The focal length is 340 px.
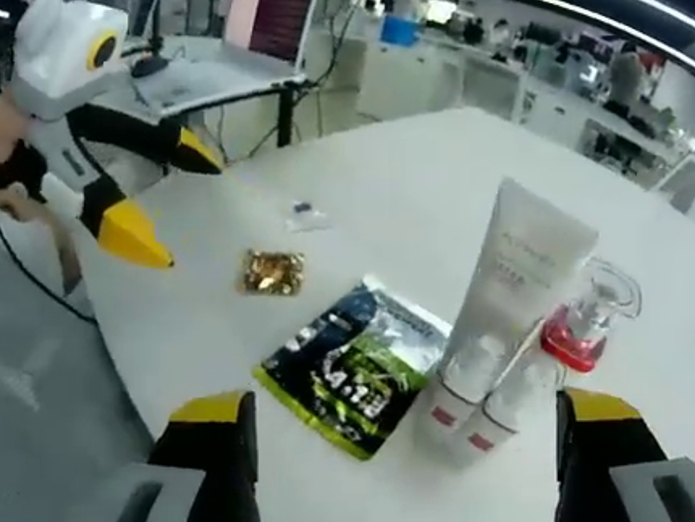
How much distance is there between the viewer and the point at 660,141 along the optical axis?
1.843 m

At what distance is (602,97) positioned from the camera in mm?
2944

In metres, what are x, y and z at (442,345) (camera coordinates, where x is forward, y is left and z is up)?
(0.300, -0.085, -0.078)

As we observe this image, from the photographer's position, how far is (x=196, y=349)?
0.911 feet

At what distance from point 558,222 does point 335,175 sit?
43.5 cm

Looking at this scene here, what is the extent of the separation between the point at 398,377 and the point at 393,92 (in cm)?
275.1

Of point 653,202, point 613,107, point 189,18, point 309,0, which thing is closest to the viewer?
point 309,0

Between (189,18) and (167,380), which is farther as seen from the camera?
(189,18)

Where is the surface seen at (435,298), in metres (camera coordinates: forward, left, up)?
(0.351, -0.092, -0.040)

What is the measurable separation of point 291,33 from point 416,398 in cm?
56.2

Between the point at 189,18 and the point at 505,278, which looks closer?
the point at 505,278

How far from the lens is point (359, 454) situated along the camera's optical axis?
219 millimetres

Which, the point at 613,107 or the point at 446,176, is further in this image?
the point at 613,107

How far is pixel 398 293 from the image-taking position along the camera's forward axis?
352 mm

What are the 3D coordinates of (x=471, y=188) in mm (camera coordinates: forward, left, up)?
(557, -212, 127)

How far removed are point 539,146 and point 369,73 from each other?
7.619ft

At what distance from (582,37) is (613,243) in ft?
16.111

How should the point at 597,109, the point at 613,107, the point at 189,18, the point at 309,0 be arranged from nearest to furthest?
the point at 309,0
the point at 597,109
the point at 613,107
the point at 189,18

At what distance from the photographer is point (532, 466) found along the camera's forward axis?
0.681 feet

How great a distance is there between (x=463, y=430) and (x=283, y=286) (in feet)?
0.730

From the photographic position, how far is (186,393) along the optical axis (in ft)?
0.801

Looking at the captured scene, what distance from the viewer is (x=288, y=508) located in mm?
187

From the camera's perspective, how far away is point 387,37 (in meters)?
2.569
